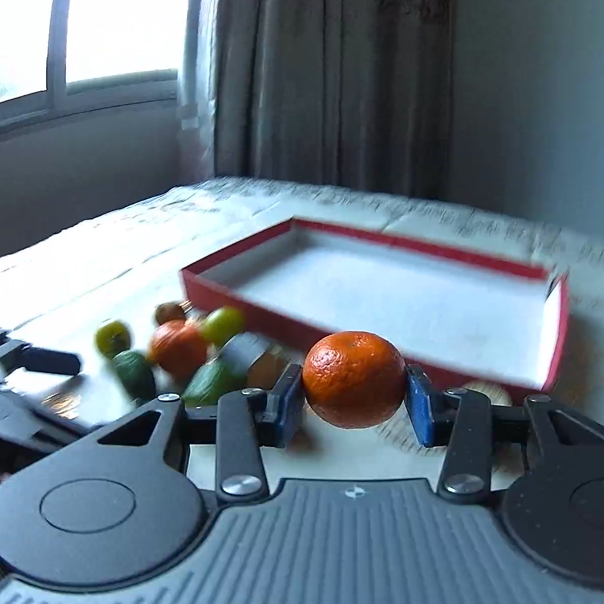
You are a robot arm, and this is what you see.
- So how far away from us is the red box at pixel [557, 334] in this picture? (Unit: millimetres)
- 262 mm
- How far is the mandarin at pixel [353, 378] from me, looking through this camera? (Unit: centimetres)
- 11.7 cm
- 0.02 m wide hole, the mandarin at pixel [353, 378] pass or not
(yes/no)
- no
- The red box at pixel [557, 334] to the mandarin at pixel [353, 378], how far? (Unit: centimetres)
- 21.4 cm
